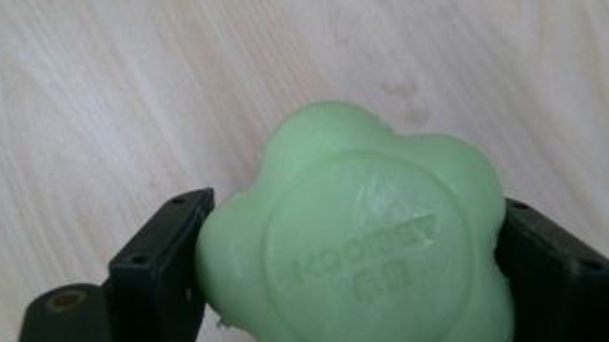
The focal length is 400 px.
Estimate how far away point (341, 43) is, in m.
0.14
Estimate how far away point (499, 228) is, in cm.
7.9
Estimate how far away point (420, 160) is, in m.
0.07
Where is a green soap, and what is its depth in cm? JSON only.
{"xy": [344, 263], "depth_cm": 6.8}
